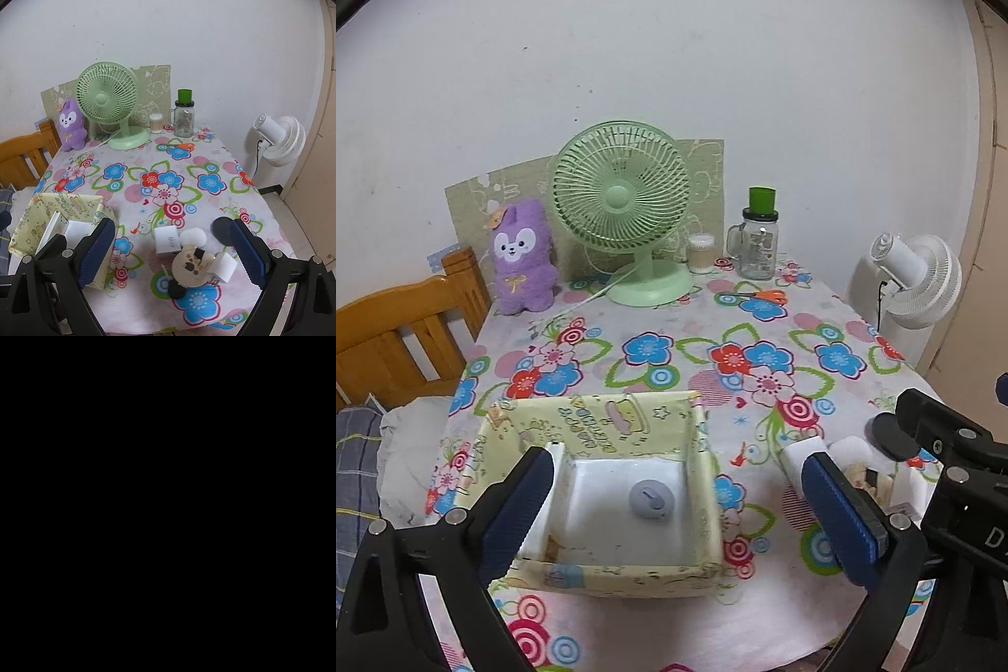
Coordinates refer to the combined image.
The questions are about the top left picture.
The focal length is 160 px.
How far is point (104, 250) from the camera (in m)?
0.09
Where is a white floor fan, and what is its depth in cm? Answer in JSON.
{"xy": [279, 139], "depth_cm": 63.7}
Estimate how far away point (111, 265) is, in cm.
26.2
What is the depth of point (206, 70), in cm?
57.1
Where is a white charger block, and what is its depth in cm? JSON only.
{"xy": [168, 240], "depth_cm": 28.1}
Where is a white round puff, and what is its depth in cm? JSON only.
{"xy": [193, 236], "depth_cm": 29.5}
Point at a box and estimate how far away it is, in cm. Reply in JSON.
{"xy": [43, 219], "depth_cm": 28.1}
